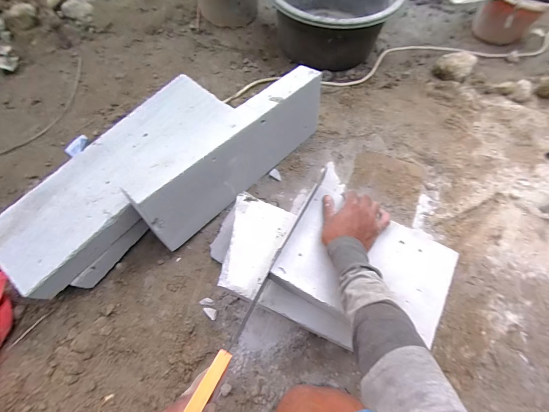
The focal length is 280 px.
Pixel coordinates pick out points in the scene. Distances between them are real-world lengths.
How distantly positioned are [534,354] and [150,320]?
0.863 meters

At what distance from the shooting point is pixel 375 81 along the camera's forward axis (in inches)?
42.21

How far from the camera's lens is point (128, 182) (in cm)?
60.7

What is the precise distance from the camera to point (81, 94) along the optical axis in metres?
1.019

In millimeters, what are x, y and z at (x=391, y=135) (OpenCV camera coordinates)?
(367, -222, 876)

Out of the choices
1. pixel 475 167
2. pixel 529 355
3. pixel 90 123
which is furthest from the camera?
pixel 90 123

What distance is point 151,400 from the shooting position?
22.23 inches

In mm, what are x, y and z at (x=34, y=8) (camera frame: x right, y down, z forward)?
(-1018, -838, 1180)

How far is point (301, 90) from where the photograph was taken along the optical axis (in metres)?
0.747

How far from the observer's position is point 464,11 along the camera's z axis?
51.76 inches

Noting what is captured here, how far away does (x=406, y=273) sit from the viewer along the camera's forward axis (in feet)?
1.588

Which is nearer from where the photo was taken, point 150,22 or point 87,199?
point 87,199

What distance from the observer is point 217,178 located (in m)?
0.678

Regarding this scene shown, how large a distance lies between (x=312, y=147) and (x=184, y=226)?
464 mm

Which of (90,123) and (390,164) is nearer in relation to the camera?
(390,164)

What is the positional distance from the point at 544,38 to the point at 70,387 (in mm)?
2107

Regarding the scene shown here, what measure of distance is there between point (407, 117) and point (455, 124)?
6.32 inches

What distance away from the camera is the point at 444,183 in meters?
0.798

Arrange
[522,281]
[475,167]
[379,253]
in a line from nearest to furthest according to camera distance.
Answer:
1. [379,253]
2. [522,281]
3. [475,167]

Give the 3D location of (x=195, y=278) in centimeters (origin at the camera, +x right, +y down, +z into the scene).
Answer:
(-19.8, 18.0, 69.6)

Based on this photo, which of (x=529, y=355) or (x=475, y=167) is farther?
(x=475, y=167)

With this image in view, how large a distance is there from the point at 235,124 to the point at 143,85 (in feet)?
2.132

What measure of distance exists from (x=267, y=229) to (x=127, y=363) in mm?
427
